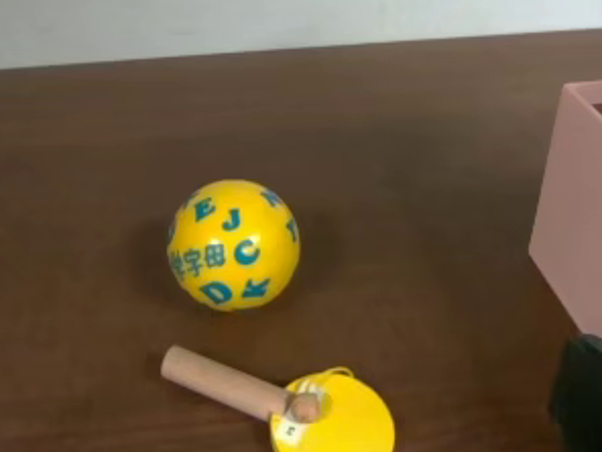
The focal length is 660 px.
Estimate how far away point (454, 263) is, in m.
0.360
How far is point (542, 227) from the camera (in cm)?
34.2
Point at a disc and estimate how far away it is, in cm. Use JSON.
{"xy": [336, 450], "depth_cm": 25.6}
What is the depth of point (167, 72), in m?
0.592
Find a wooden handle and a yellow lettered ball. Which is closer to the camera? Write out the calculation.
Wooden handle: at (192, 371), depth ≈ 28.7 cm
Yellow lettered ball: at (232, 233), depth ≈ 32.1 cm
Depths: 28.7 < 32.1
Closer: wooden handle
